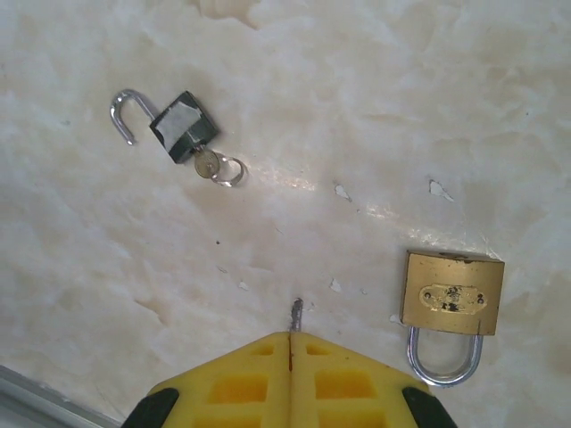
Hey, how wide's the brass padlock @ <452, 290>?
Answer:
approximately 0.048 meters
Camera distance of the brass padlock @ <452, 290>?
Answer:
approximately 0.179 meters
